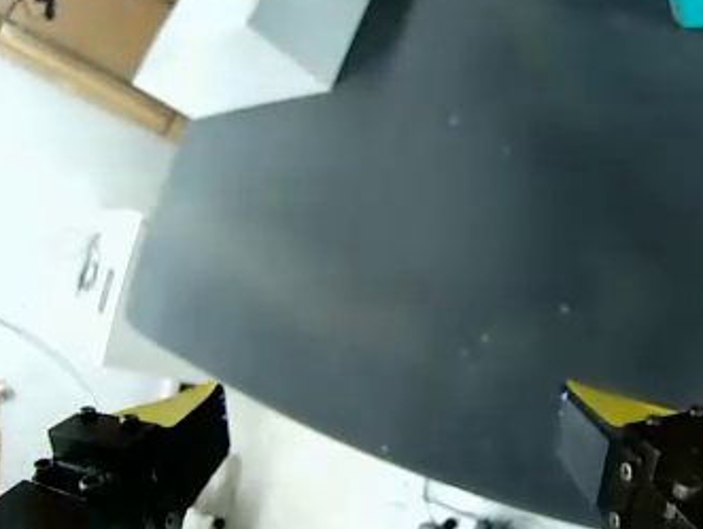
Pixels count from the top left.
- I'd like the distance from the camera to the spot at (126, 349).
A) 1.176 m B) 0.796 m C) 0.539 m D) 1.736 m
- A) 1.176 m
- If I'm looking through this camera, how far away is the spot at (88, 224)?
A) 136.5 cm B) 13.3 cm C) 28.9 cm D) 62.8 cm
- A) 136.5 cm
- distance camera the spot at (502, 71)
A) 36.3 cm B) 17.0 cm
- A) 36.3 cm
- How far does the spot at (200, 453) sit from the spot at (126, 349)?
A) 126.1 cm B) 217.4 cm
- A) 126.1 cm
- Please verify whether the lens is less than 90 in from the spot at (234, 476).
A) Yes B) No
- A) Yes
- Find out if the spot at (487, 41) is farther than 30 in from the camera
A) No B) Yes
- A) No
